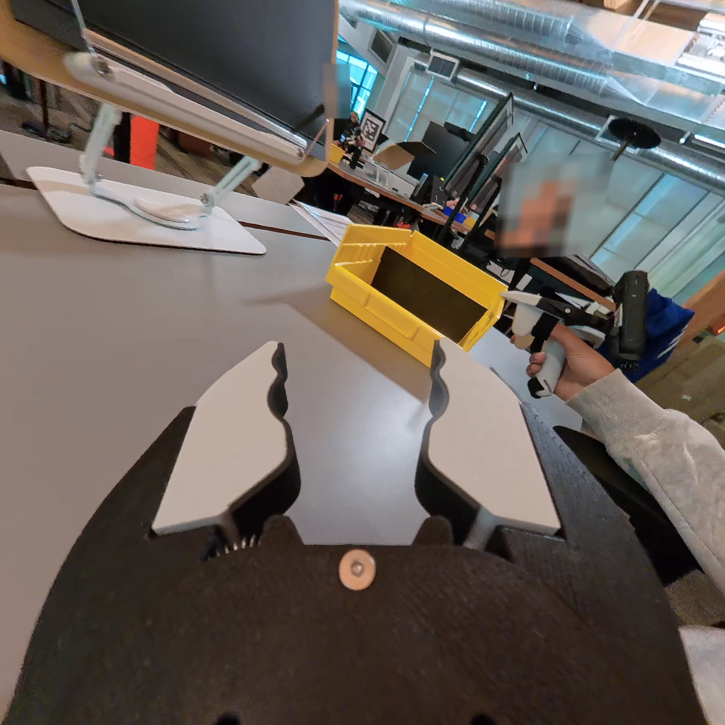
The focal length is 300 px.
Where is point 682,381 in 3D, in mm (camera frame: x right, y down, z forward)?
(3448, 209, 3274)

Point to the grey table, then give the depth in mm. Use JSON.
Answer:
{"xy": [137, 313], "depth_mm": 248}

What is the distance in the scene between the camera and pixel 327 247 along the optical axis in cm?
62.1

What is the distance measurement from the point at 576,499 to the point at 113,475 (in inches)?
7.71

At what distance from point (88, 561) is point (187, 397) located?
170 mm

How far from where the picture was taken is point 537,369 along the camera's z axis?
1.437 feet

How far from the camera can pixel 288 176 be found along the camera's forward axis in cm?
245.6

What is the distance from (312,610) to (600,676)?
3.9 centimetres

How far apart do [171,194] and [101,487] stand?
46.7cm

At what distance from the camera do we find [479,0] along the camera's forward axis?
3.836 metres

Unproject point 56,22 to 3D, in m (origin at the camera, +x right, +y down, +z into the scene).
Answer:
(-0.203, -0.227, 0.203)

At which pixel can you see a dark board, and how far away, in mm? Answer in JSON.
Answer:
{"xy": [196, 46], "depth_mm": 266}

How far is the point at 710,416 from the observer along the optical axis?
3.214 metres

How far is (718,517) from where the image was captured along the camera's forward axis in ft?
1.029

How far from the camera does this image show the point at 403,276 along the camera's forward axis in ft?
1.663

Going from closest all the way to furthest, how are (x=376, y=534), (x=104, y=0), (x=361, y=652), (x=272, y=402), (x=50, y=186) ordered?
(x=361, y=652), (x=272, y=402), (x=376, y=534), (x=104, y=0), (x=50, y=186)

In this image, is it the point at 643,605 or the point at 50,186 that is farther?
the point at 50,186

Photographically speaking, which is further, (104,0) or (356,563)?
(104,0)

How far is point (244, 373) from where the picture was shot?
103 millimetres
